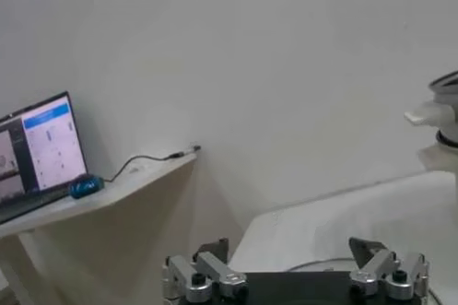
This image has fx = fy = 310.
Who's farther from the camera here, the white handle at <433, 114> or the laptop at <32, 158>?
laptop
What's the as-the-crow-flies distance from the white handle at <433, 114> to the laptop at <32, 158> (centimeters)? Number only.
90.3
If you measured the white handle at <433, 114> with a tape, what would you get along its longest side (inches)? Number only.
2.4
